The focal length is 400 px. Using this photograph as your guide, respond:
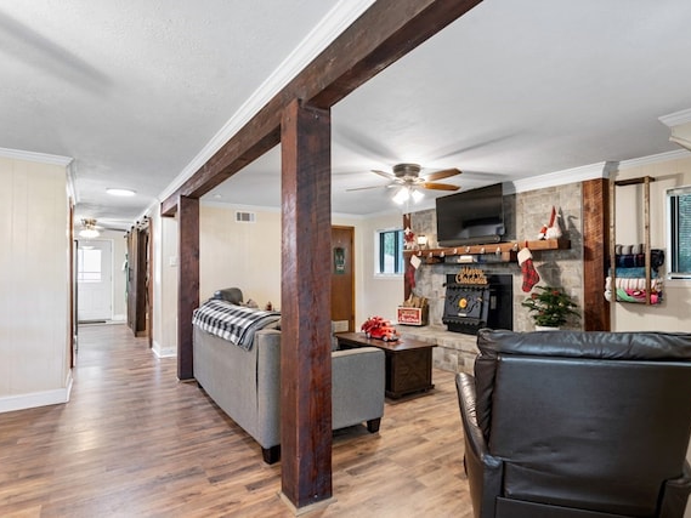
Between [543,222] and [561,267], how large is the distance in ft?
1.82

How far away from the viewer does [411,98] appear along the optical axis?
2.56 m

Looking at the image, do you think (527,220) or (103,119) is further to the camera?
(527,220)

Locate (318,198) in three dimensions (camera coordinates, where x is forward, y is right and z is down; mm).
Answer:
(2118, -139, -321)

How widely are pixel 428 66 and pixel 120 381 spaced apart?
4.52m

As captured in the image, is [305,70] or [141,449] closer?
[305,70]

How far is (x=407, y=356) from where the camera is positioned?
3911mm

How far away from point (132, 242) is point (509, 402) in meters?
8.69

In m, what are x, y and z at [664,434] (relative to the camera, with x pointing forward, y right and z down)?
(1.40, 1.15, 0.63)

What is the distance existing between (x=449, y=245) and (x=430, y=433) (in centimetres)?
303

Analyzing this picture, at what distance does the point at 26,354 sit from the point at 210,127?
278cm

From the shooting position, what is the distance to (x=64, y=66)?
2200 mm

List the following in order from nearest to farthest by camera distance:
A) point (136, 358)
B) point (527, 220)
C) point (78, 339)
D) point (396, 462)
point (396, 462)
point (527, 220)
point (136, 358)
point (78, 339)

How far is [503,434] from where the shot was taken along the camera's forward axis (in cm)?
154

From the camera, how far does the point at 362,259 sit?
779 cm

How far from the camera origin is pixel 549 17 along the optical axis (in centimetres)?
171

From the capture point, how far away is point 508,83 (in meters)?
2.31

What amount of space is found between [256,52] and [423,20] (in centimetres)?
100

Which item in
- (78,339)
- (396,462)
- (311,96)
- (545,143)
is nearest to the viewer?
(311,96)

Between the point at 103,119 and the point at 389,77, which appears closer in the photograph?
the point at 389,77

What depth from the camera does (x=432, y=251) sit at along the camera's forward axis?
5.71 meters

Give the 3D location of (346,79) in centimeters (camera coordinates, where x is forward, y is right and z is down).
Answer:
(181, 1, -81)

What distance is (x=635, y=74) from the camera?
219 centimetres
